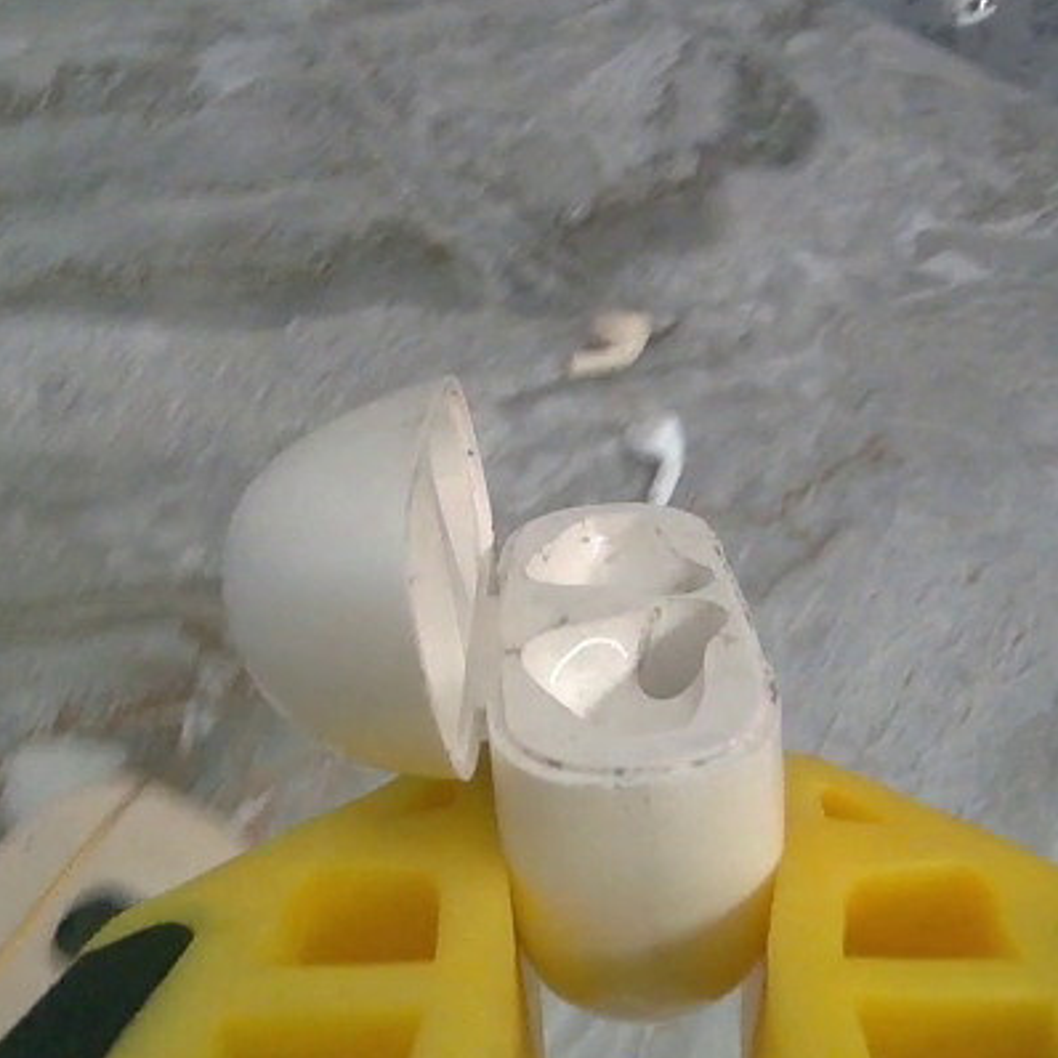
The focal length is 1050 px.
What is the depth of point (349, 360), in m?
0.301
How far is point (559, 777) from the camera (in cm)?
6.4
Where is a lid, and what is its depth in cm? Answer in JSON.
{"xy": [360, 543], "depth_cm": 6.5}
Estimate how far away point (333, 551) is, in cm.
6.5
